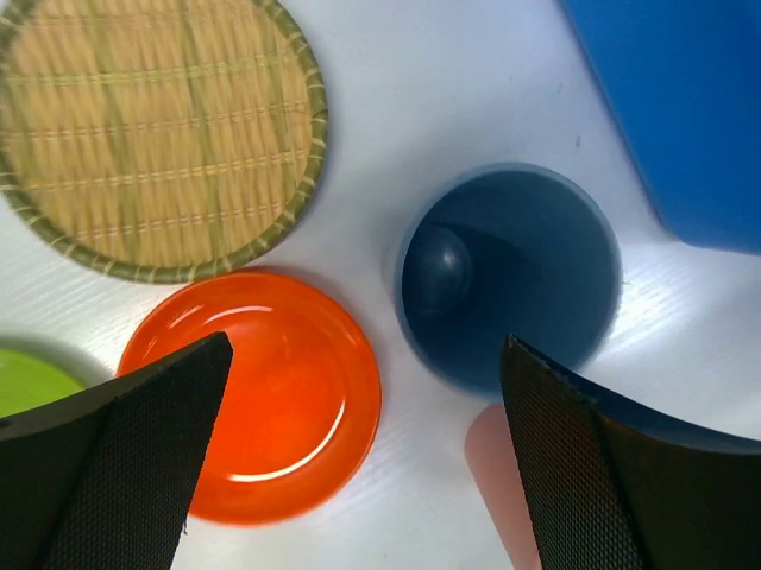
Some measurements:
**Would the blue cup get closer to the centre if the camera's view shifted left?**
no

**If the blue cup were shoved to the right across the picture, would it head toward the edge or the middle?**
the edge

